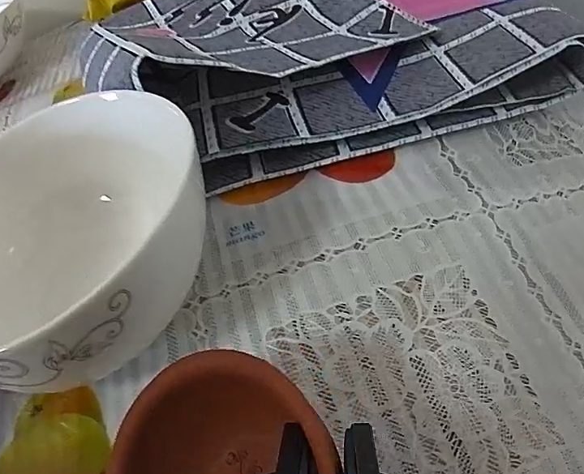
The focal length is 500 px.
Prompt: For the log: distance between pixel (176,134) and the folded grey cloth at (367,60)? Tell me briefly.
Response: Around 0.121 m, point to point.

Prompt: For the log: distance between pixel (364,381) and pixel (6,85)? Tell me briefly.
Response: Around 0.412 m, point to point.

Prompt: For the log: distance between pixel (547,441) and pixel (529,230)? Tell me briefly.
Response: Around 0.087 m, point to point.

